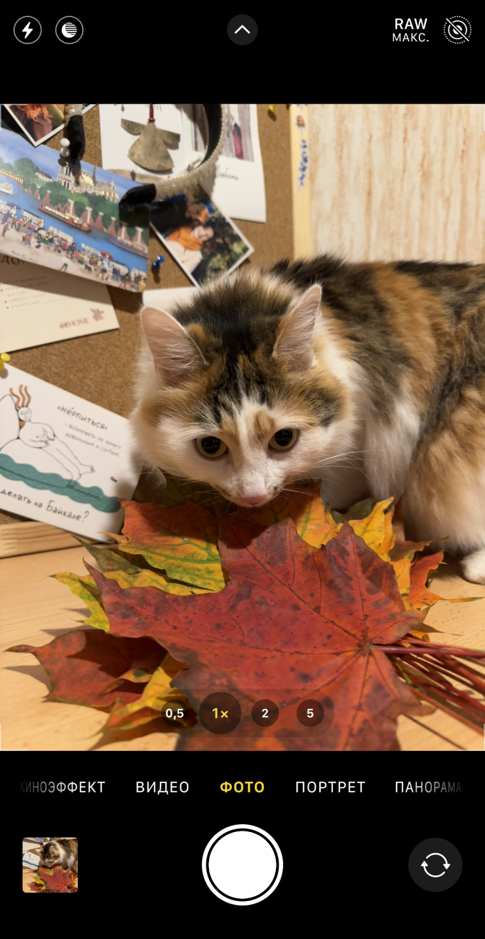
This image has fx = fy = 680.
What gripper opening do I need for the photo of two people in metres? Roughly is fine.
0.06 metres.
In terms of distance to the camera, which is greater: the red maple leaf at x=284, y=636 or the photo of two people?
The photo of two people.
